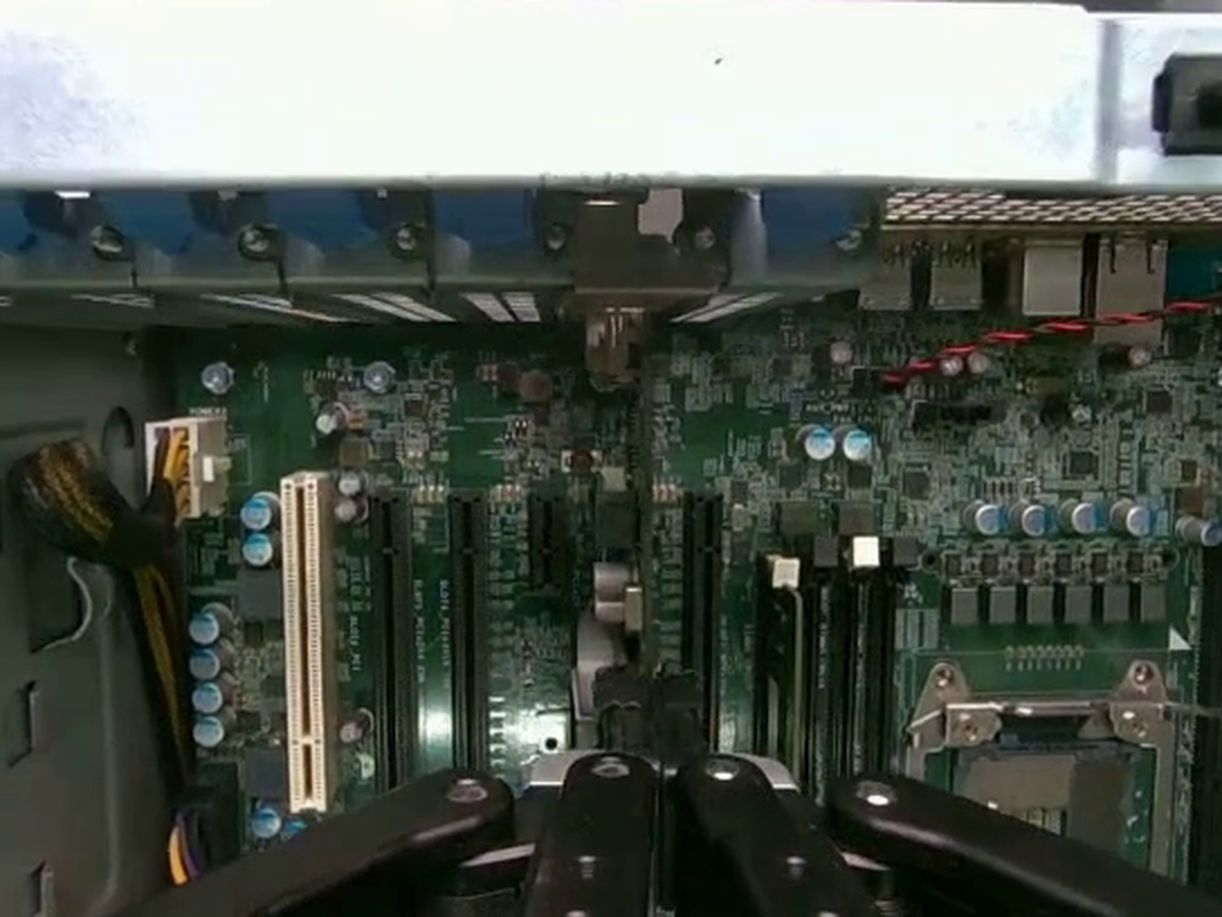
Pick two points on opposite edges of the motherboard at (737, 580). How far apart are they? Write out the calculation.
Physical size ≈ 27.3 cm
Edge pixels: (187, 570), (1200, 590)
Size in pixels = sqrt((1200 - 187)^2 + (590 - 570)^2) = 1013 px
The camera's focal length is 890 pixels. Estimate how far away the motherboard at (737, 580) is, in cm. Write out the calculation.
Depth = focal length * physical size / size in pixels = 890 * 27.3 / 1013 = 24.0 cm
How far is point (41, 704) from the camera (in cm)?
17.9
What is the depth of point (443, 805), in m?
0.097
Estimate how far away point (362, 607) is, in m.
0.231
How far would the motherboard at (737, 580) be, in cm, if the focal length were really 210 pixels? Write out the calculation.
Depth = focal length * physical size / size in pixels = 210 * 27.3 / 1013 = 5.7 cm
